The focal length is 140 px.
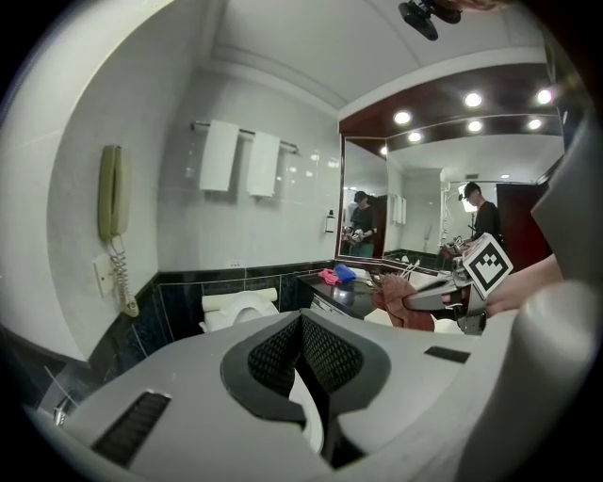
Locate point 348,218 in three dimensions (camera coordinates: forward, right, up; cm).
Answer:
(111.2, 39.4, 16.8)

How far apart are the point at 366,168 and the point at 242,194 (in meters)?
0.989

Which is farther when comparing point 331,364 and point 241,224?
point 241,224

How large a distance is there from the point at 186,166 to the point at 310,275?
39.48 inches

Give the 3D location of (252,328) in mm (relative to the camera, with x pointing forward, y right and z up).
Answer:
(82, -30, -58)

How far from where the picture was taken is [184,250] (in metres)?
0.588

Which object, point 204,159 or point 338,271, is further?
point 338,271

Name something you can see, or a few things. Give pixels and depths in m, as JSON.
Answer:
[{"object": "cloth", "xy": [391, 309], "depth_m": 0.221}]

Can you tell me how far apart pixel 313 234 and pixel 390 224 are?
2.164 ft

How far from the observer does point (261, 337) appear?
0.230 feet

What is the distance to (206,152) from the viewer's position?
519 millimetres

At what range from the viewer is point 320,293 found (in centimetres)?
76.4

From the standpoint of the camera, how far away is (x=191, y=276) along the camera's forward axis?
61.5cm

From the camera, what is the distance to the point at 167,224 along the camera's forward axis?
1.741ft

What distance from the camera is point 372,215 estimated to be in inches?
42.22

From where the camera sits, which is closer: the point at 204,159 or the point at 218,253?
the point at 204,159

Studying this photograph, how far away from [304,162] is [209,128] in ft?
1.971

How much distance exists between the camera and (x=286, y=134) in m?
0.793
